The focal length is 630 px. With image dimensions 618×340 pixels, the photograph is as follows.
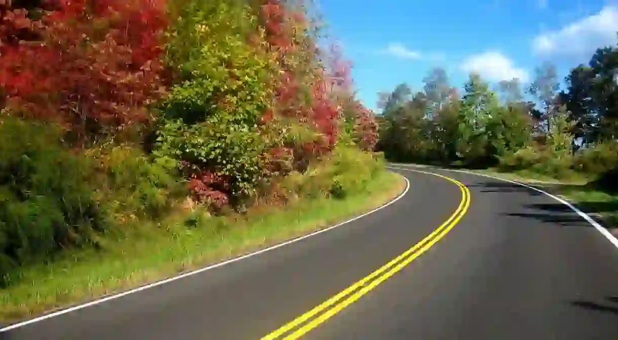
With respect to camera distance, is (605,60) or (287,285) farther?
(605,60)

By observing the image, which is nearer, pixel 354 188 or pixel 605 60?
pixel 354 188

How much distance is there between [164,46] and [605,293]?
14.3 meters

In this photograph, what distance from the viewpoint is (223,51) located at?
66.2ft

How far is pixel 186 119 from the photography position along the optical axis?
796 inches

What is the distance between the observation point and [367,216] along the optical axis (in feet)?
80.1

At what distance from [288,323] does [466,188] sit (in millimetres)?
35784

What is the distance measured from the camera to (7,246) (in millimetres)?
12258

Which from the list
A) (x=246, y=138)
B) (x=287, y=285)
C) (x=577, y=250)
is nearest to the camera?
(x=287, y=285)

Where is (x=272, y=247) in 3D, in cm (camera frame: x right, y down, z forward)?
(-94, 197, 1617)

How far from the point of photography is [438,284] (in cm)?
1083

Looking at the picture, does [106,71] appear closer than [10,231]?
No

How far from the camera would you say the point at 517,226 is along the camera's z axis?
20.5 metres

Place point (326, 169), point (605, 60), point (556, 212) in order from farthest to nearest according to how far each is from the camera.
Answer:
1. point (605, 60)
2. point (326, 169)
3. point (556, 212)

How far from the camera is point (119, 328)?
7922 mm

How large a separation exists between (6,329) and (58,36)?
9650 mm

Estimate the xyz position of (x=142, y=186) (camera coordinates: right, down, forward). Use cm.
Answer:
(-462, 45, 1755)

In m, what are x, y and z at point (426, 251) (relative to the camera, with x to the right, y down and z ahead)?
(2.76, 1.90, 14.81)

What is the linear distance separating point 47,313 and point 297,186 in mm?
20227

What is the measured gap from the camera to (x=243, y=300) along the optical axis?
9539 mm

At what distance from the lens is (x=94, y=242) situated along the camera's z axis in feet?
48.6

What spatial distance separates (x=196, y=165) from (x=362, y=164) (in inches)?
747

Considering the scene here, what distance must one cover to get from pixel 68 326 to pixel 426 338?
14.9 feet
